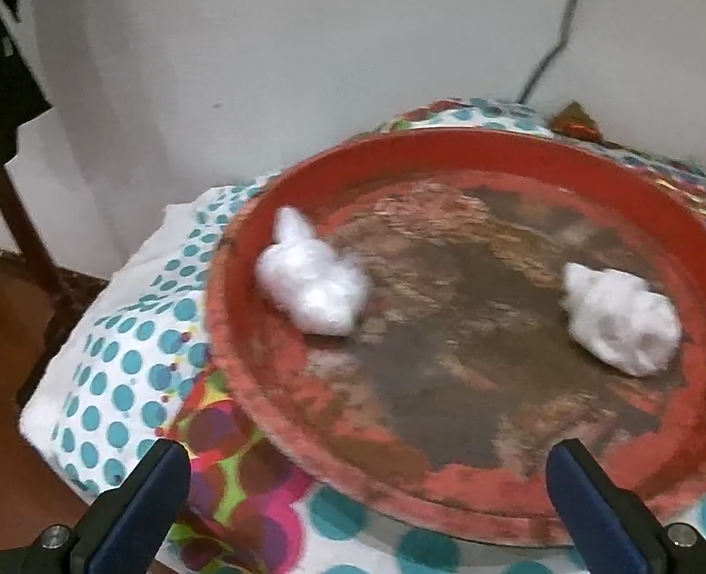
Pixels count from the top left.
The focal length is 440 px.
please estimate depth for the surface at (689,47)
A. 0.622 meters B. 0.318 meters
B. 0.318 meters

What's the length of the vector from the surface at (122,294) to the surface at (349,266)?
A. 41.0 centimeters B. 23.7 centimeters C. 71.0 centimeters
A. 41.0 centimeters

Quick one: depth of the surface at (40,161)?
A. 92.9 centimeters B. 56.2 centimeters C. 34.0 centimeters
A. 92.9 centimeters

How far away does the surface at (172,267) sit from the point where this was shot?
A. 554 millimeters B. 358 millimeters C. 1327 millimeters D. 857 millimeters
A. 554 millimeters

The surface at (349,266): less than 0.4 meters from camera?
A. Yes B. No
A. Yes

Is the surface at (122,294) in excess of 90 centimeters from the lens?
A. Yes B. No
B. No

